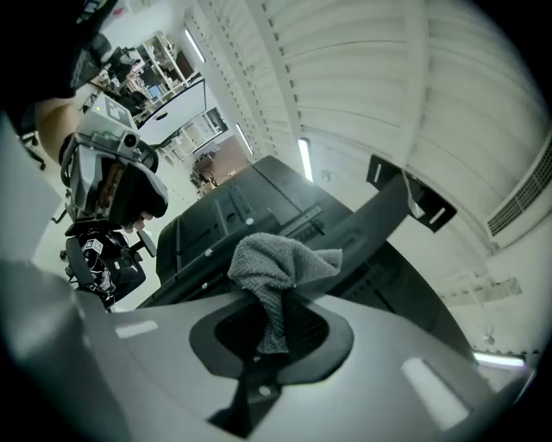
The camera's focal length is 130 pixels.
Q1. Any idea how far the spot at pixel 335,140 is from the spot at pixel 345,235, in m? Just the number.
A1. 1.93

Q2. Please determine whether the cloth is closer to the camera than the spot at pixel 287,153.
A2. Yes

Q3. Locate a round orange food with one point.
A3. Not in this picture

